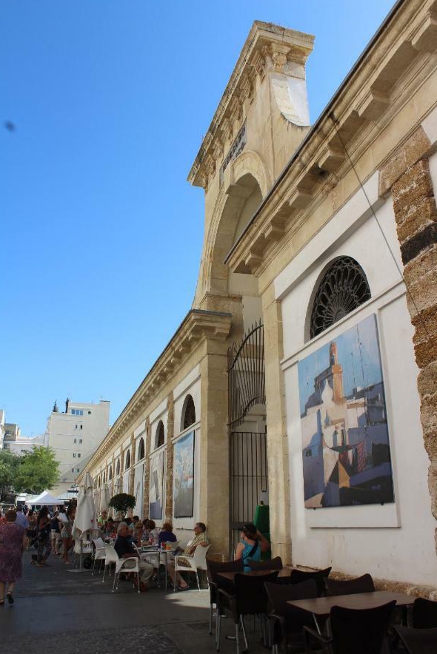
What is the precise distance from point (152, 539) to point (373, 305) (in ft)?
30.5

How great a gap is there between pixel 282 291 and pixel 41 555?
11.3 m

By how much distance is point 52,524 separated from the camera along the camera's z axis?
19726 millimetres

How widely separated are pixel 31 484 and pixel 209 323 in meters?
55.3

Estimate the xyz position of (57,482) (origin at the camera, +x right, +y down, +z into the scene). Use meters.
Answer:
(-21.74, 21.04, 71.45)

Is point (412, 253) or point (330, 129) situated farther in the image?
point (330, 129)

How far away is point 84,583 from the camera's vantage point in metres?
10.7

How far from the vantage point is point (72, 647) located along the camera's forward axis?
17.5 feet

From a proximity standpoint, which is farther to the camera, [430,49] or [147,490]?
[147,490]

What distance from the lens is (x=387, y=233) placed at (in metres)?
5.56

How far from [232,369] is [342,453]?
6.01 metres

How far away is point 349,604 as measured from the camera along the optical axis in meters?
4.12

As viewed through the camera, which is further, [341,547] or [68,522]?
[68,522]

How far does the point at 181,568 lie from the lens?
9.44m

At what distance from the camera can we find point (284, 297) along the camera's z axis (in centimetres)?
810

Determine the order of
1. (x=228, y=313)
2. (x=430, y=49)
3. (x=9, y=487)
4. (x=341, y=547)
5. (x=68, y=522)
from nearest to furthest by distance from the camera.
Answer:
(x=430, y=49) < (x=341, y=547) < (x=228, y=313) < (x=68, y=522) < (x=9, y=487)

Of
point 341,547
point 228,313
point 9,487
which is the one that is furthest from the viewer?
point 9,487

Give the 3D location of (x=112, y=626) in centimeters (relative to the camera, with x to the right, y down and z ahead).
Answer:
(-126, 359, 632)

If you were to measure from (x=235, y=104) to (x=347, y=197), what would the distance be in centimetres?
731

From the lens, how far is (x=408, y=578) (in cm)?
472

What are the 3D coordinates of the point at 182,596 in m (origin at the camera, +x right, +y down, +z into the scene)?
(-0.60, 4.53, 8.87)

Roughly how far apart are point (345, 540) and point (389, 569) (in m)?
0.81

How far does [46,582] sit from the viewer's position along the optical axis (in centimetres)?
1090
